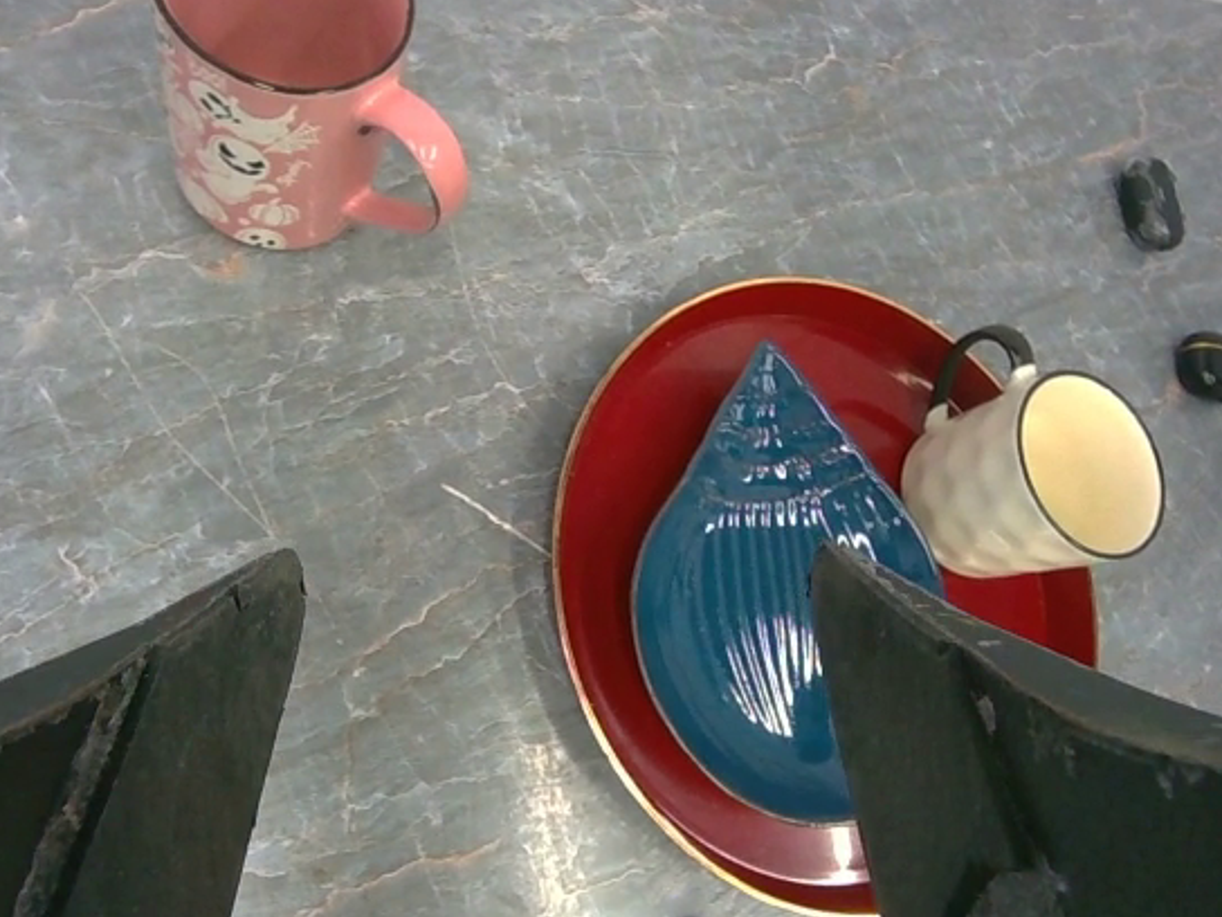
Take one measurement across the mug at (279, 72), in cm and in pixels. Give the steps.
True size ≈ 8.8 cm
Opposite edges: (162, 89), (404, 56)
Apparent size = sqrt((404 - 162)^2 + (89 - 56)^2) = 244 px
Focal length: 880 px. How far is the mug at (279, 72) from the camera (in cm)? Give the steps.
Distance = focal length * true size / apparent size = 880 * 8.8 / 244 = 31.7 cm
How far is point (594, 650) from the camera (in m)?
0.38
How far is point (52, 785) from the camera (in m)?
0.08
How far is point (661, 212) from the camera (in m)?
0.47
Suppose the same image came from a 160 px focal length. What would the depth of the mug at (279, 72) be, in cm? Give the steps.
Distance = focal length * true size / apparent size = 160 * 8.8 / 244 = 5.8 cm
